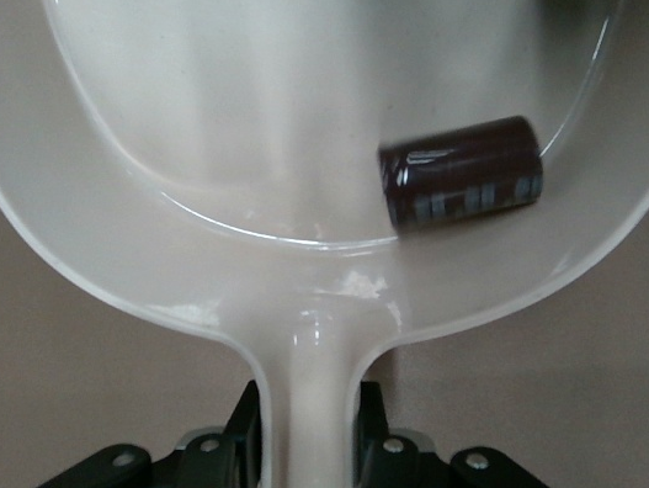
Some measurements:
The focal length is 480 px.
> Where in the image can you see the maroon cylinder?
(461, 175)
